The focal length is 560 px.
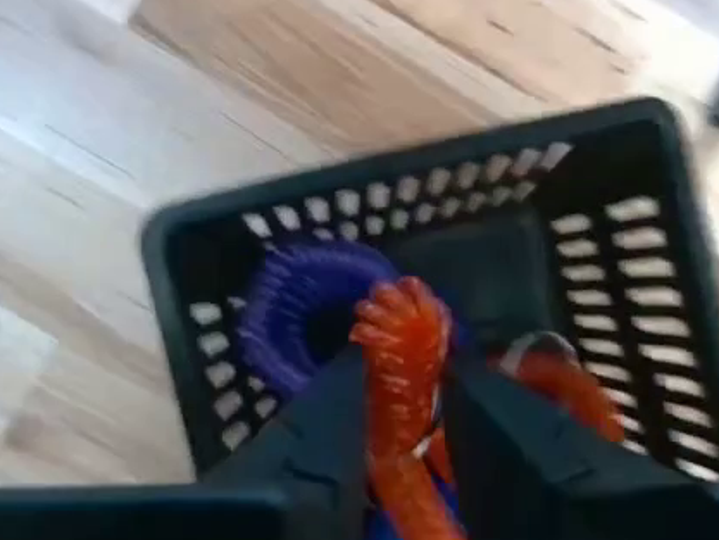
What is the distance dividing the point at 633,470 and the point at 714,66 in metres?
0.163

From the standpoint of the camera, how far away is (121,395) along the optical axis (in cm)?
16.2

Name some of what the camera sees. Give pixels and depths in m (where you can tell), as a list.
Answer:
- orange coil (568, 390): 0.144 m
- red coiled band (400, 330)
- small black basket (418, 175): 0.117 m
- purple coil (306, 304): 0.143 m

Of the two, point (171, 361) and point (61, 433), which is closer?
point (171, 361)

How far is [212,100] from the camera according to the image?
0.539 ft

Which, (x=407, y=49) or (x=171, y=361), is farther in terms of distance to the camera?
(x=407, y=49)

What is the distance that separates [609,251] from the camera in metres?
0.139

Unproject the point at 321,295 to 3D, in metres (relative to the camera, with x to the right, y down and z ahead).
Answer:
(-0.010, 0.007, 0.145)

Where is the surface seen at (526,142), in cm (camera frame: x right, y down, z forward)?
(3.4, -2.6, 11.4)

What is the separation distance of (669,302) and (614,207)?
2.6cm

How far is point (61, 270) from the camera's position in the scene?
6.35 inches

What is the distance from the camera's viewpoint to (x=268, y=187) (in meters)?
0.110

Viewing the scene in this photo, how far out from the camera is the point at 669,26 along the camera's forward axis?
17.2 cm

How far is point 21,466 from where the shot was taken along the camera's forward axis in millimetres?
160

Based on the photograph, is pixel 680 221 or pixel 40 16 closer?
pixel 680 221

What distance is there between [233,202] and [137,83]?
0.079 meters

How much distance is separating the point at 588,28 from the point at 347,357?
13.7 cm

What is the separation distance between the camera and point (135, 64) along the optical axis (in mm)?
163
